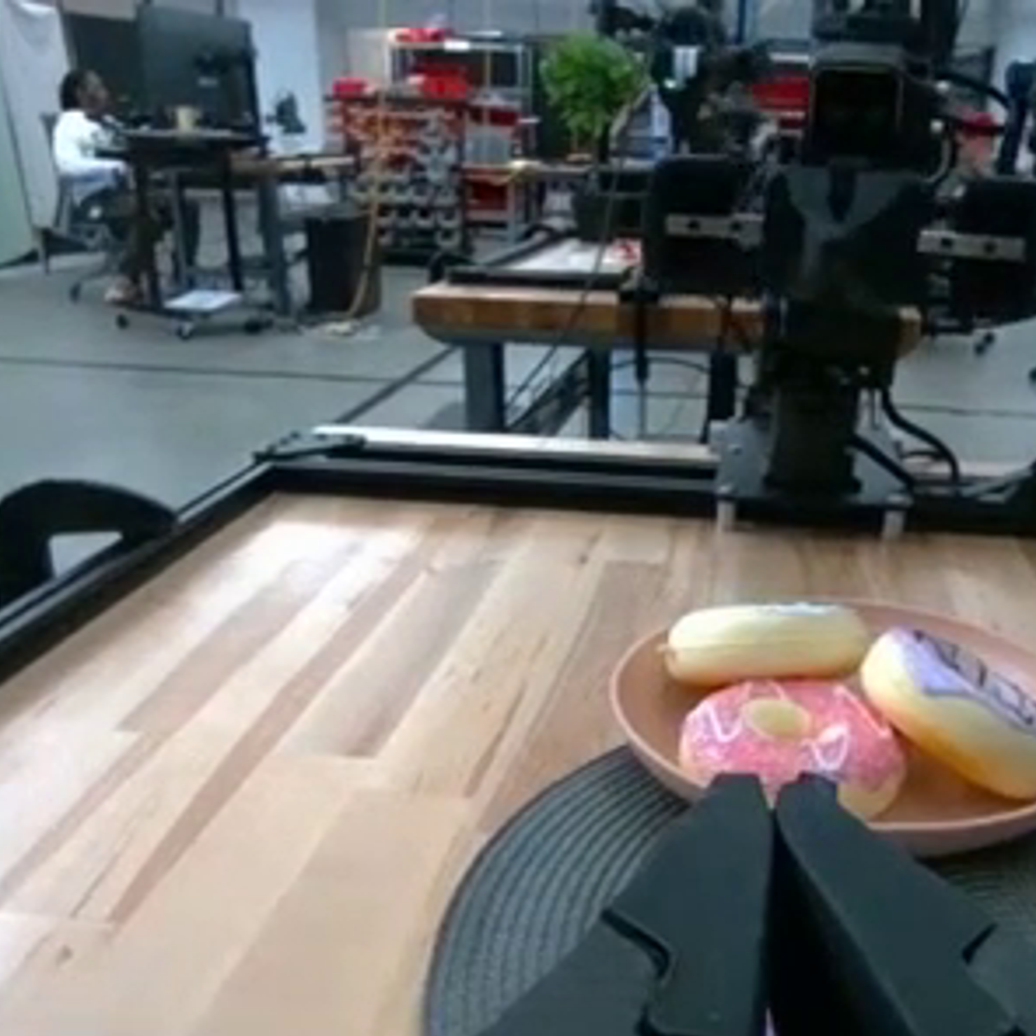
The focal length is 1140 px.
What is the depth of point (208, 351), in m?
4.305
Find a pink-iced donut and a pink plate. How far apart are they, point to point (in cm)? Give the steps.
Pink-iced donut: at (789, 729), depth ≈ 40.4 cm
Pink plate: at (943, 820), depth ≈ 39.7 cm
Gap in the image plane ≈ 6.2 cm
Depth gap = 40.4 - 39.7 = 0.7 cm
Distance = √(gap in the image plane² + depth gap²) = √(6.2² + 0.7²) = 6.2 cm
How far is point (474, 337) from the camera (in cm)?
167.0
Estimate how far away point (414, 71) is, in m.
4.195
